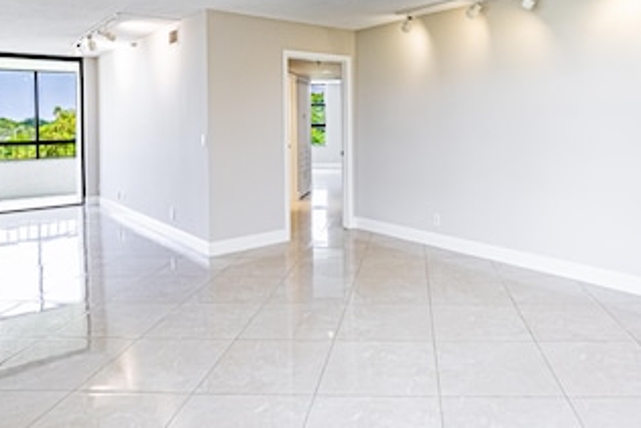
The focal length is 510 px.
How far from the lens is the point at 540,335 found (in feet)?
10.7

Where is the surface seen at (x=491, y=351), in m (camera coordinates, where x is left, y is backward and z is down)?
(-1.04, -3.11, 0.80)

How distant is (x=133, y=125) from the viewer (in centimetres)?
769

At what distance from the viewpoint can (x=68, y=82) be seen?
9.81 meters

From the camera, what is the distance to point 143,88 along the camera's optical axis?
7177 millimetres

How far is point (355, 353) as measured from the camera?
321 cm

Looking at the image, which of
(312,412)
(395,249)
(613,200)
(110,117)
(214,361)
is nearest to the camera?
(312,412)

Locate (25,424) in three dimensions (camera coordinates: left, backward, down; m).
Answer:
(1.30, -2.74, 0.91)

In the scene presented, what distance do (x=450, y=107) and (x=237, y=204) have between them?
253cm

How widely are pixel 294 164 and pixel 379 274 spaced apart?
4591mm

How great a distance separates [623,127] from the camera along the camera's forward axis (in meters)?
3.72

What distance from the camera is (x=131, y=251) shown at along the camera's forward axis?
6075 mm

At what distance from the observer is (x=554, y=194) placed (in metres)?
4.34

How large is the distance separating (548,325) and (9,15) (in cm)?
615

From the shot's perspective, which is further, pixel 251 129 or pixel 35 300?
pixel 251 129

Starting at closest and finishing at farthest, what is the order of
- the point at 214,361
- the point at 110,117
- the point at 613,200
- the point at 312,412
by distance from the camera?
the point at 312,412 → the point at 214,361 → the point at 613,200 → the point at 110,117

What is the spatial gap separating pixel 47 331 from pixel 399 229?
11.7 ft

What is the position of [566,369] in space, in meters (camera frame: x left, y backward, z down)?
(-1.37, -2.83, 0.84)

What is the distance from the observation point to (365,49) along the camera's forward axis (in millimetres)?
6152

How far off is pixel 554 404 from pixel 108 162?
26.2ft

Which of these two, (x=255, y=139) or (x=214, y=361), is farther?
(x=255, y=139)

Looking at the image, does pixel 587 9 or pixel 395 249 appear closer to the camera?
pixel 587 9

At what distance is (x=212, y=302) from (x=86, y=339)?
0.88 metres
